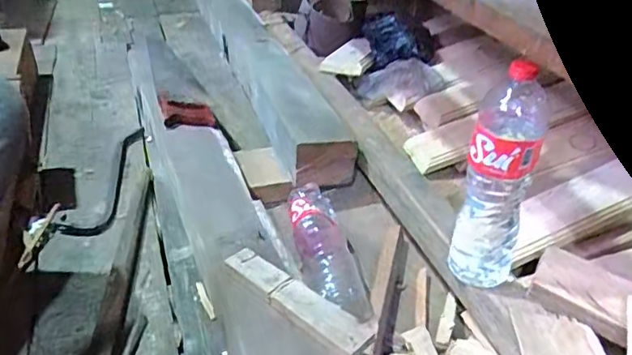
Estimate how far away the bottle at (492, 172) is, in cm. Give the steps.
Edge pixels: (527, 59), (472, 286)
Physical size ≈ 30.4 cm
Size in the image = √((527 − 472)² + (286 − 59)²) = 234 px
Focal length ≈ 560 px
Distance from the camera = focal length × physical size / size in the image = 560 × 30.4 / 234 = 72.8 cm
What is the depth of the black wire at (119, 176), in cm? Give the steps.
Edge pixels: (144, 129), (60, 233)
Physical size ≈ 26.6 cm
Size in the image = √((144 − 60)² + (233 − 129)²) = 134 px
Distance from the camera = focal length × physical size / size in the image = 560 × 26.6 / 134 = 111.2 cm
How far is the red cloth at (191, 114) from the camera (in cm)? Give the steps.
Edge pixels: (161, 111), (212, 112)
Physical size ≈ 10.3 cm
Size in the image = √((212 − 161)² + (112 − 111)²) = 51 px
Distance from the camera = focal length × physical size / size in the image = 560 × 10.3 / 51 = 113.1 cm
